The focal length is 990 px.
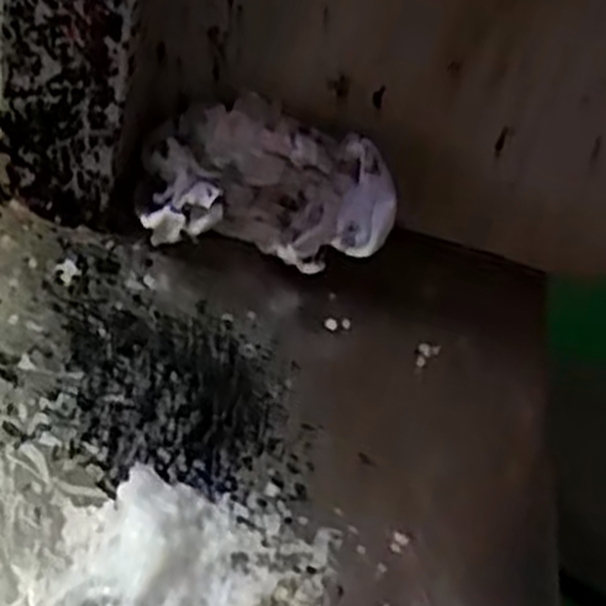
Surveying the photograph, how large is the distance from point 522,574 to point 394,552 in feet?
0.118

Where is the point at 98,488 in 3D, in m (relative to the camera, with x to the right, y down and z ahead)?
(-0.053, 0.048, 0.252)

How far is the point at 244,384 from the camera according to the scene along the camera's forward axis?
28.9cm

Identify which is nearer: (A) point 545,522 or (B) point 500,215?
(A) point 545,522

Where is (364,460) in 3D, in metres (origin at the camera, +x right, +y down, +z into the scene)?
(0.017, 0.045, 0.280)

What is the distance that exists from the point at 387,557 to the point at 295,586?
2.8cm

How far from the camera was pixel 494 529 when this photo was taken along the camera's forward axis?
27.7 centimetres

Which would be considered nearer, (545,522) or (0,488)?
(0,488)

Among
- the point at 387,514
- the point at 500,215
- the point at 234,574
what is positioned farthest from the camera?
the point at 500,215

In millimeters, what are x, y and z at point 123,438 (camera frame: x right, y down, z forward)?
(-49, 37, 264)

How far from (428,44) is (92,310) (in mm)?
132

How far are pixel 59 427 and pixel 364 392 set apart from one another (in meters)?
0.094

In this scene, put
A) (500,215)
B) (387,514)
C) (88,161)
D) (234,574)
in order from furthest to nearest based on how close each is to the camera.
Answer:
(500,215)
(88,161)
(387,514)
(234,574)

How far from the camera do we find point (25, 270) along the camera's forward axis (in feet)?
0.989

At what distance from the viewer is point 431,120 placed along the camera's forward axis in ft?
1.082

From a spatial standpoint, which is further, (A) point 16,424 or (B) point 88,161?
(B) point 88,161

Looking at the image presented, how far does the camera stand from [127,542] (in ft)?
0.747

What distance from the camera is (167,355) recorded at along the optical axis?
0.283 metres

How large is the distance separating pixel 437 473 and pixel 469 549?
0.083 feet

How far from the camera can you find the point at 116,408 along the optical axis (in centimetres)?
26.8

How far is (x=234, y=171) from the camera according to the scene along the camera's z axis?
312mm

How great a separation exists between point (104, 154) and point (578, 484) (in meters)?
1.006

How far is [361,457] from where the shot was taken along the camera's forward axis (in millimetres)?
281
